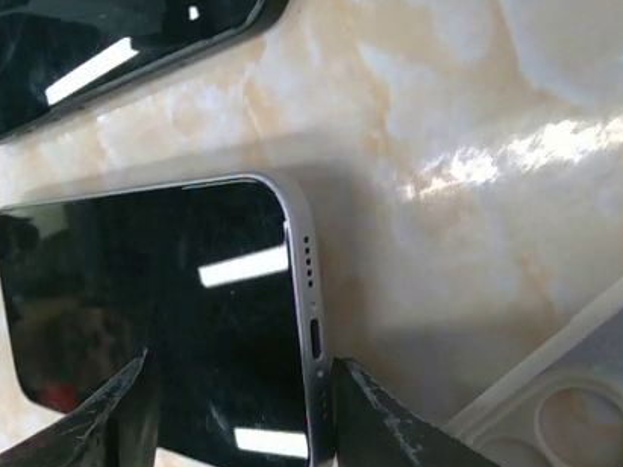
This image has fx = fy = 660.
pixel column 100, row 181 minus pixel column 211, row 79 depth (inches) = 1.4
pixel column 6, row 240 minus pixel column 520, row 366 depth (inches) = 3.6
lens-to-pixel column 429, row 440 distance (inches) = 3.8
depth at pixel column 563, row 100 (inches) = 4.5
